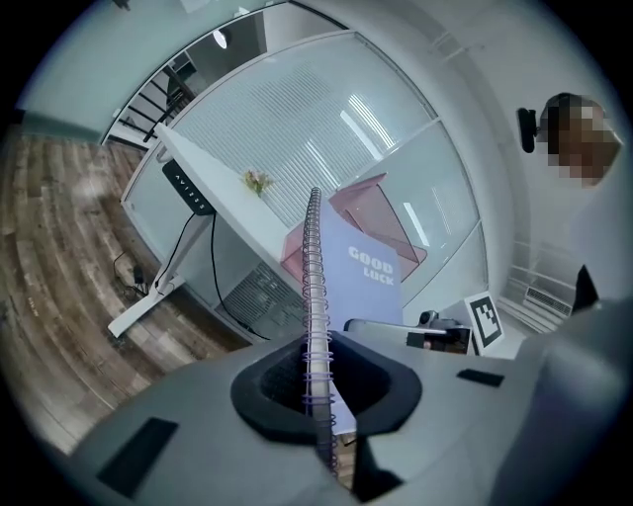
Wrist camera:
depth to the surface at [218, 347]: 72 centimeters
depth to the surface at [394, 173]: 87 centimeters
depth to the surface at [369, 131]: 78 centimeters
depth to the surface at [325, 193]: 84 centimeters
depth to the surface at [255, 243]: 25 centimeters
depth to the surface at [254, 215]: 37 centimeters
